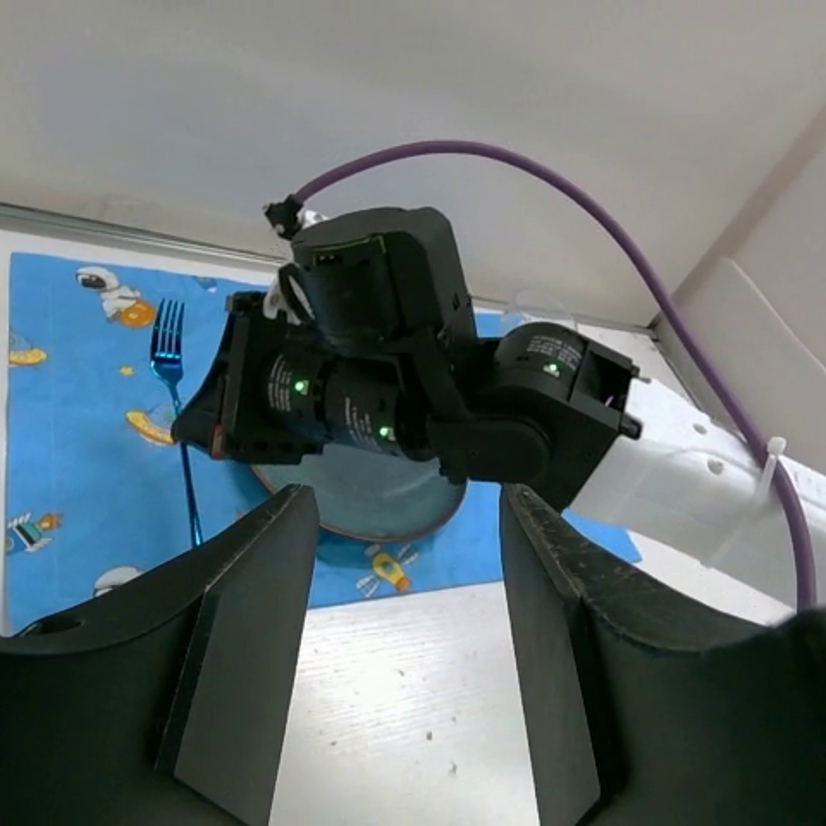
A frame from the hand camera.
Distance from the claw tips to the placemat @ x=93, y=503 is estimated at 39.3 cm.
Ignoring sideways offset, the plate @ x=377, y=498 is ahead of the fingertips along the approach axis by 22.9 cm.
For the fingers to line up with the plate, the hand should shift 3.7 cm left.
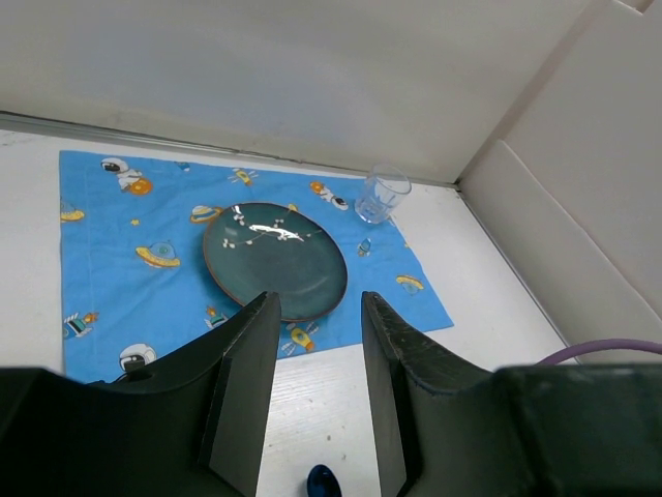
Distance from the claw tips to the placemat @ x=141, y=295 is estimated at 39.4 cm.
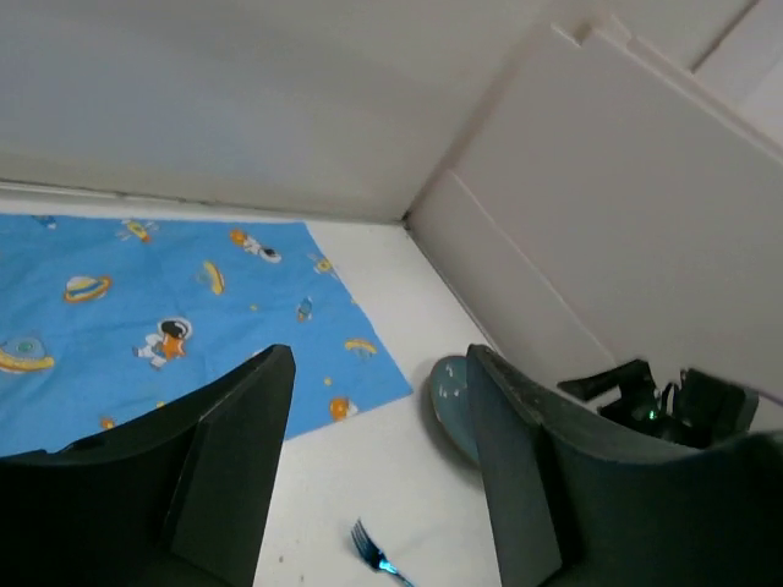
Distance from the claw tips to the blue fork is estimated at 43.3 cm.
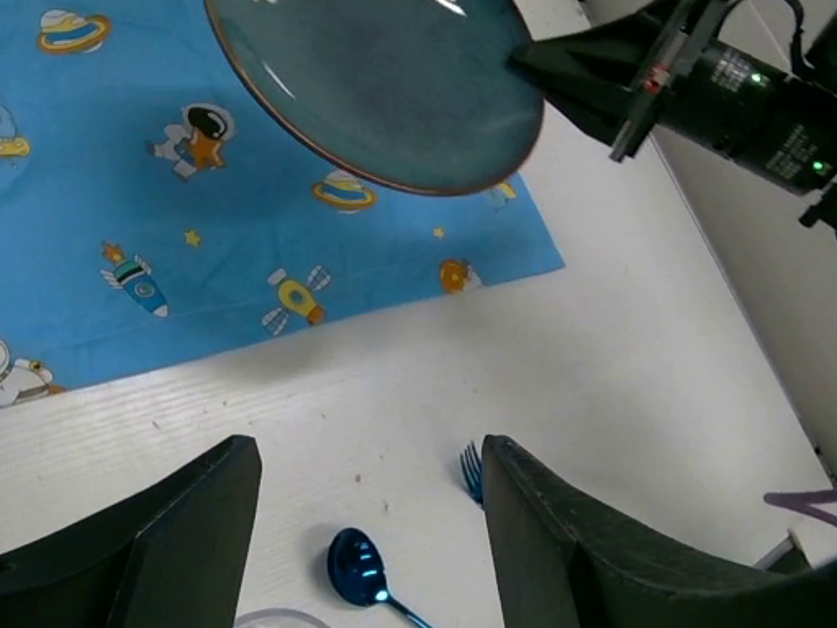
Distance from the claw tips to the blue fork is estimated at 32.5 cm.
